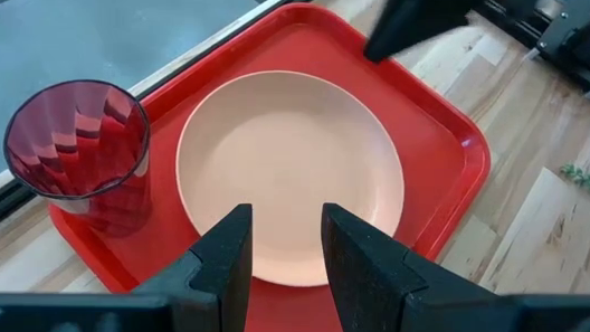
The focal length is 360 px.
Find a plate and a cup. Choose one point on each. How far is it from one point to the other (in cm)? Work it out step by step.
Plate: pixel (286, 150), depth ≈ 43.3 cm
Cup: pixel (75, 144), depth ≈ 29.4 cm
Difference in the image plane ≈ 18.3 cm
Depth difference = 43.3 - 29.4 = 13.9 cm
Total distance = sqrt(difference in the image plane^2 + depth difference^2) = sqrt(18.3^2 + 13.9^2) = 23.0 cm
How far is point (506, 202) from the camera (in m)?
0.462
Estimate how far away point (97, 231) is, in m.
0.357
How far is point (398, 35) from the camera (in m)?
0.303
